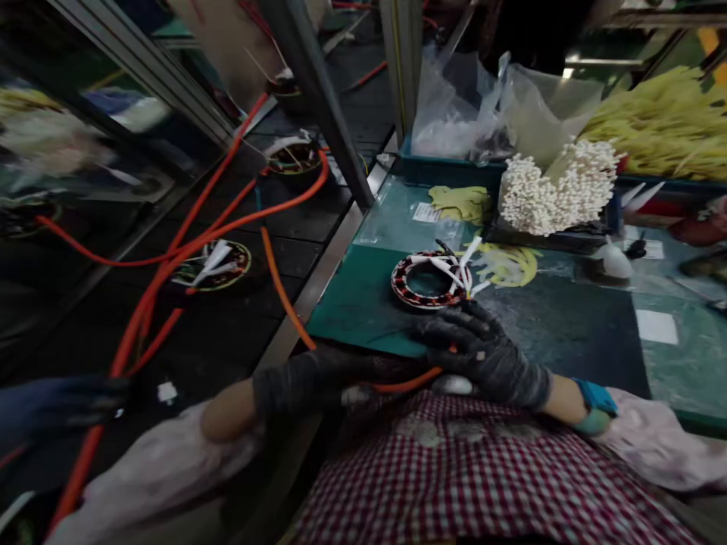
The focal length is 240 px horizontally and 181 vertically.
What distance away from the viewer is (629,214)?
0.35m

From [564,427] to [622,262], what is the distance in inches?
12.23

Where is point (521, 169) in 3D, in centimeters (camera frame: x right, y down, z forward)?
(22.1, -19.2, 30.1)

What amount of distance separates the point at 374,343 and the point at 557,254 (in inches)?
15.03

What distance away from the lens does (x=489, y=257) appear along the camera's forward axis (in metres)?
0.40

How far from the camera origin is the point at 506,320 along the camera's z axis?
0.34 metres

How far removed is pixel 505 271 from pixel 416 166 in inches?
12.47

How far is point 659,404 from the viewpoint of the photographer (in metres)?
0.20

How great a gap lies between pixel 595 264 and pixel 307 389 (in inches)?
18.92

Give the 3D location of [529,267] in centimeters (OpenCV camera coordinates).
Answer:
(28.9, -1.1, 37.2)

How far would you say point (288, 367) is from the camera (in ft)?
0.94

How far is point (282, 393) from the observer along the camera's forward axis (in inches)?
10.44

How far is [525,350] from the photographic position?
0.32 metres

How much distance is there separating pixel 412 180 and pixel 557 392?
1.699ft

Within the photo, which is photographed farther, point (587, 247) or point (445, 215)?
point (445, 215)

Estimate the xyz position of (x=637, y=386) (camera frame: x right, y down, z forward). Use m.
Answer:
(0.378, 0.211, 0.268)

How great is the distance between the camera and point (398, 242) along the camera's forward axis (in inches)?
17.51

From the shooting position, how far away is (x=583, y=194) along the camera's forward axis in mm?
272

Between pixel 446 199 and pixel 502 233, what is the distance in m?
0.15
